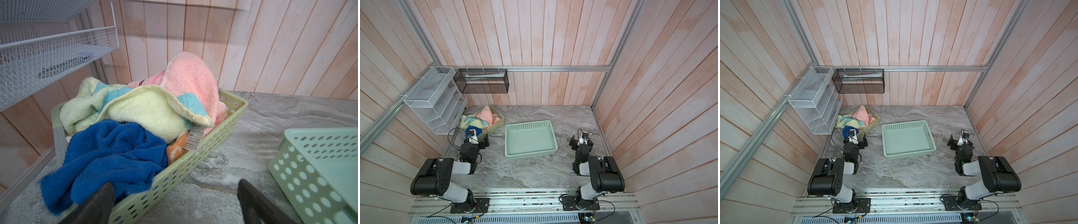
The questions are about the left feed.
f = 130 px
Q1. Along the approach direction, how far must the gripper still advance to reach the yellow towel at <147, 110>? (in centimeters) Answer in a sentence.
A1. The approach-axis offset between the TCP and the yellow towel at <147, 110> is 9.4 cm.

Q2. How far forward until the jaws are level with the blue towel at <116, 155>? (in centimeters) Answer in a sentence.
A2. In the gripper's forward direction, the gap from the tips to the blue towel at <116, 155> measures 3.1 cm.

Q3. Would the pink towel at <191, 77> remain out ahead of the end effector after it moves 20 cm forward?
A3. no

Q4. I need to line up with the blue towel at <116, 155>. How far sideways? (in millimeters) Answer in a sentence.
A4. The left-right offset of the blue towel at <116, 155> with respect to the end effector is 56 mm to the left.

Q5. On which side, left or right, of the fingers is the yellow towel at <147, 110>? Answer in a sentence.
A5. In this image, the yellow towel at <147, 110> sits on the gripper's left.

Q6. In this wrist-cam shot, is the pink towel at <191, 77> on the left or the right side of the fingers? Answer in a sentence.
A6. Measured against the claw, the pink towel at <191, 77> lies right.

